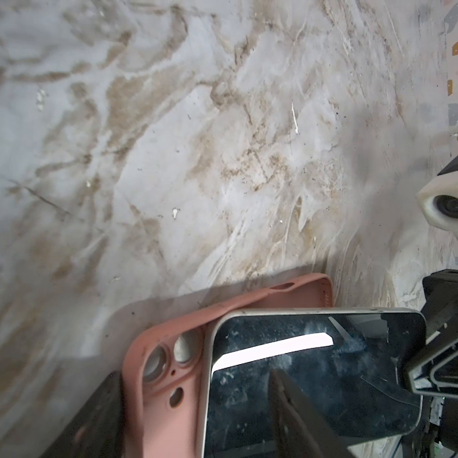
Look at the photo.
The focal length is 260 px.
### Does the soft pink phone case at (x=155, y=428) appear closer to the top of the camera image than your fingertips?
No.

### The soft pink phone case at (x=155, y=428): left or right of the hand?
It's left for the soft pink phone case at (x=155, y=428).

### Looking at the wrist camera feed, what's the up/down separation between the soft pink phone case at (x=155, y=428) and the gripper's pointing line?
That's 0.019 metres down, gripper frame.

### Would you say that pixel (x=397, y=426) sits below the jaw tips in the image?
Yes.

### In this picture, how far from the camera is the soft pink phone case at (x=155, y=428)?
I'd estimate 0.101 metres.

